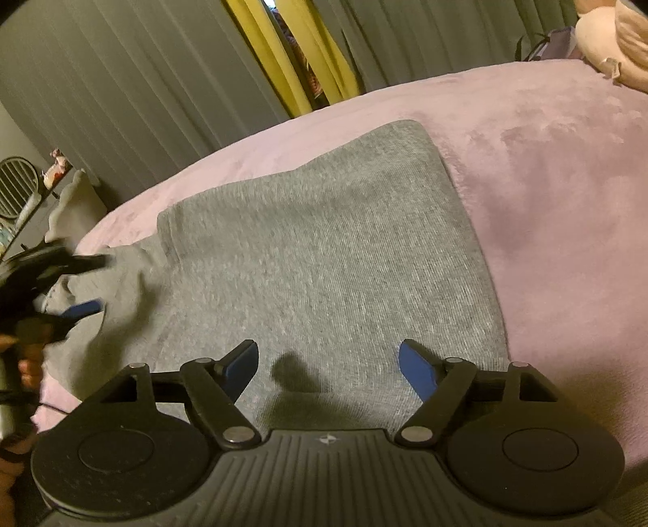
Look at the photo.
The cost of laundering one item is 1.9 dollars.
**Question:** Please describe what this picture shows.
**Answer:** A black gripper is positioned before a grey cloth on a pink cover, with another gripper held by a hand at the left and grey and yellow curtains in the background.

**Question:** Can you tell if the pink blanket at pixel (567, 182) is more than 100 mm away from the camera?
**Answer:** yes

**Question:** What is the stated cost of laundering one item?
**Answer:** 1.9 dollars

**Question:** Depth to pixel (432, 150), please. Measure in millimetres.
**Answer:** About 230 mm.

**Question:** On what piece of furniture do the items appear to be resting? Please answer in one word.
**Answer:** Bed

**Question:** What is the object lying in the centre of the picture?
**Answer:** It is a folded piece of grey fabric.

